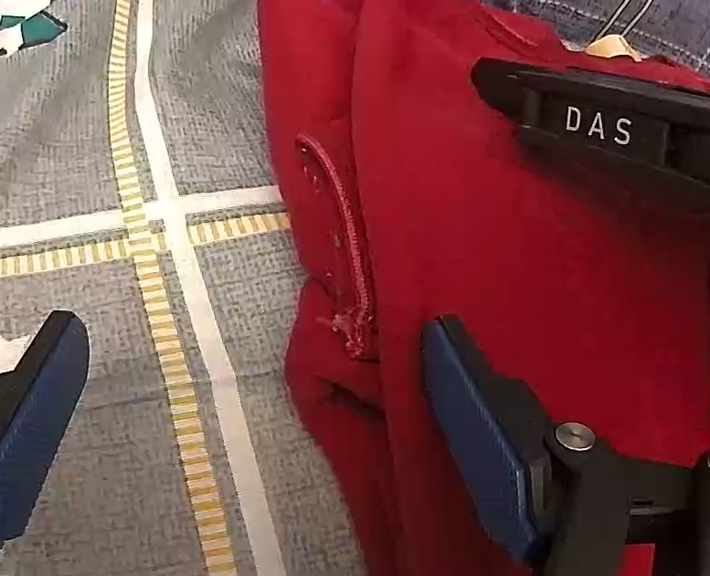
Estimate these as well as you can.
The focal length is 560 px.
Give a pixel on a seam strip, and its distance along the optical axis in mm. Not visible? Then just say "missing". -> [341, 228], 134 mm
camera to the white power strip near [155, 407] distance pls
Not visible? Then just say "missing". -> missing
